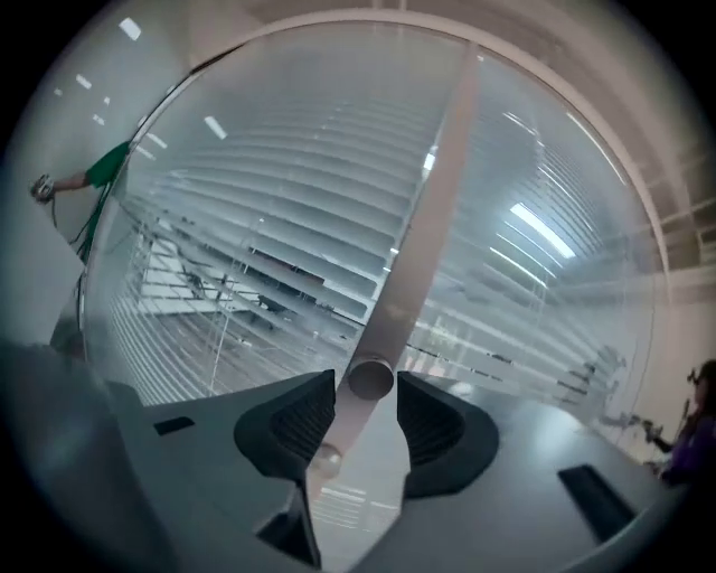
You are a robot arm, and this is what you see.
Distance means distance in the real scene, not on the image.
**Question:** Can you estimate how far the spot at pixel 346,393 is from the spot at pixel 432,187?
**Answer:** I'd say 0.165 m.

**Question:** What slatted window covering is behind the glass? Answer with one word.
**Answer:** Blinds

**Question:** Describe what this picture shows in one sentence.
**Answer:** A fisheye view from a gripper with two black ribbed fingers shows a round doorknob on a pale frame between glass panes with blinds behind them, with a person's green-sleeved arm at the left and someone in purple at the right edge.

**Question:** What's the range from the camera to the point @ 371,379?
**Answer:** The point @ 371,379 sits about 0.101 m away.

